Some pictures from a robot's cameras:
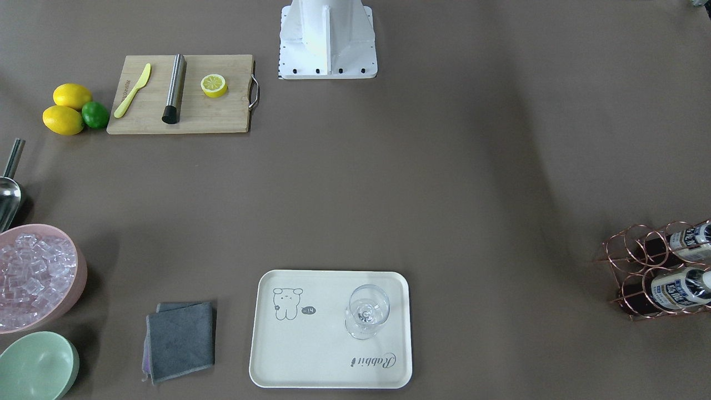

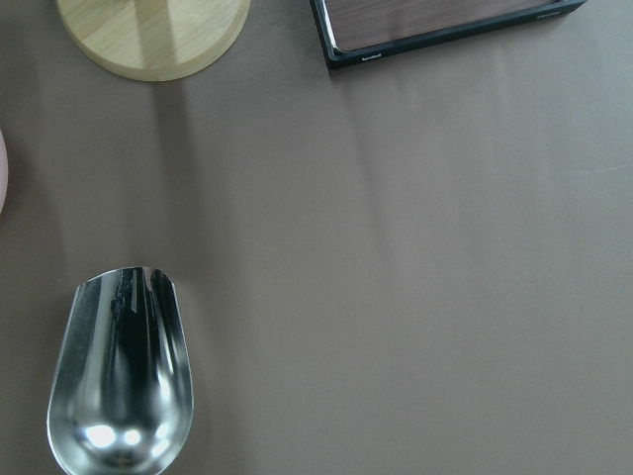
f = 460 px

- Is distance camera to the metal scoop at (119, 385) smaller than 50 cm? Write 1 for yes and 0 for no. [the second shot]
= 1
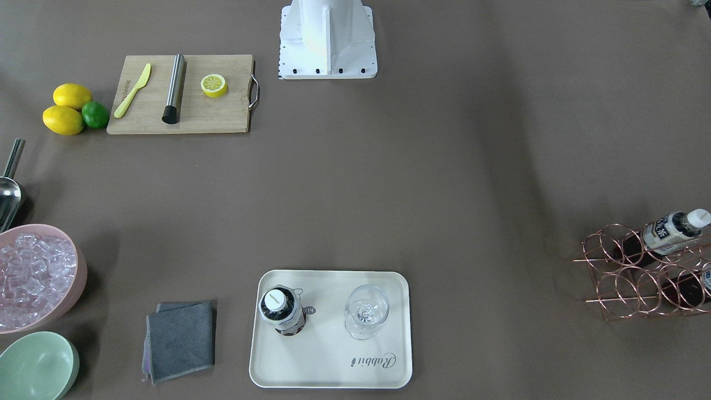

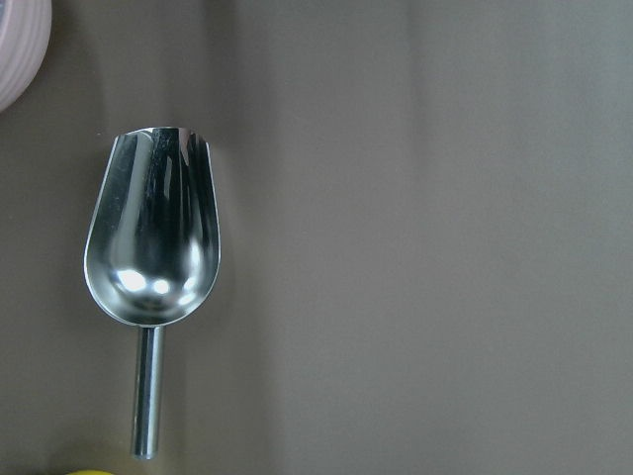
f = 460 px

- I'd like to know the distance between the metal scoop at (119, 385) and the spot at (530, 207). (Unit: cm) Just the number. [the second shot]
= 33.6
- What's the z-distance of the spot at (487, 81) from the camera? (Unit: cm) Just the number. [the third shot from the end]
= 36.8
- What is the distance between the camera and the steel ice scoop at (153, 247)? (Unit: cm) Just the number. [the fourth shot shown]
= 33.3
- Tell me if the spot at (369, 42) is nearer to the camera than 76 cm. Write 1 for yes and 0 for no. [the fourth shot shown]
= 1
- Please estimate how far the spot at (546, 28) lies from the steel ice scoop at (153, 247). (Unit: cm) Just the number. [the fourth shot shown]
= 32.9
